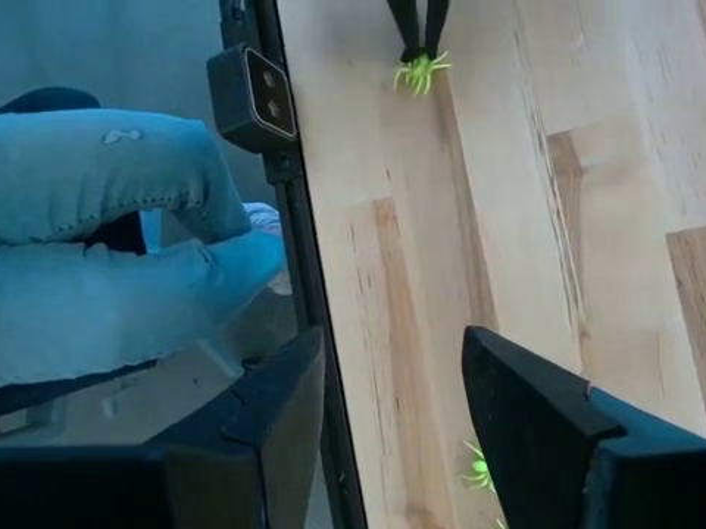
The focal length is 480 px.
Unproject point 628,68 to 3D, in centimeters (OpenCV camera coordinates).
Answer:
(14.2, -10.1, 24.4)

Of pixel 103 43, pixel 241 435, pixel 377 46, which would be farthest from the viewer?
pixel 103 43

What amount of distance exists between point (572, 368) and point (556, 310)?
0.031 m

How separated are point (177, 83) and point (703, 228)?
4.539 feet

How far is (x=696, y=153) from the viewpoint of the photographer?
23.3cm

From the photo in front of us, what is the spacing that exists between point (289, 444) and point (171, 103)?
4.761 feet

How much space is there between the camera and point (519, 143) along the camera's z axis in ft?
0.852

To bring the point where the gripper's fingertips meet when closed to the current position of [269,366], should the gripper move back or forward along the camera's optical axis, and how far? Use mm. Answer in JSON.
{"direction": "back", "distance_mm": 26}

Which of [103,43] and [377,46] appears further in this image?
[103,43]

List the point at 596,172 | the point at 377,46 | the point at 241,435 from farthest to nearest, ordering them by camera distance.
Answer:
1. the point at 377,46
2. the point at 596,172
3. the point at 241,435

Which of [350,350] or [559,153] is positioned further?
[350,350]

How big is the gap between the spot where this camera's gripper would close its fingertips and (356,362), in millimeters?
181

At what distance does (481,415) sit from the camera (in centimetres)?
9.4

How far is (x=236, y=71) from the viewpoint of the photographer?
253 millimetres

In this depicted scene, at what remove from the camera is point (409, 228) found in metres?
0.277

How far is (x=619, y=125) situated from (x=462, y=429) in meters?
0.182

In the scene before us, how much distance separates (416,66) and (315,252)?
125 mm

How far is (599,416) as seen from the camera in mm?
66

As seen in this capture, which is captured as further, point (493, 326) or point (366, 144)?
point (366, 144)

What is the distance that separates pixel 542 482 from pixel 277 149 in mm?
252

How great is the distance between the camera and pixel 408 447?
275mm

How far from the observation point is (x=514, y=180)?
0.260m

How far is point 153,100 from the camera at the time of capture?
1365mm

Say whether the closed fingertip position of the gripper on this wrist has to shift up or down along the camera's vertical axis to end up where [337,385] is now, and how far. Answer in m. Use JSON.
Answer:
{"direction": "down", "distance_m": 0.054}

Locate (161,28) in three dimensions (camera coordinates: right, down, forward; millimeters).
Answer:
(-551, -678, 1366)

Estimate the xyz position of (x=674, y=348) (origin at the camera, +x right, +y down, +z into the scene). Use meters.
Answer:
(0.159, 0.042, 0.234)

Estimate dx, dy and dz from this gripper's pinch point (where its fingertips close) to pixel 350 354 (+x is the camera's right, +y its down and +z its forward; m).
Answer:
(-0.013, 0.036, 0.178)
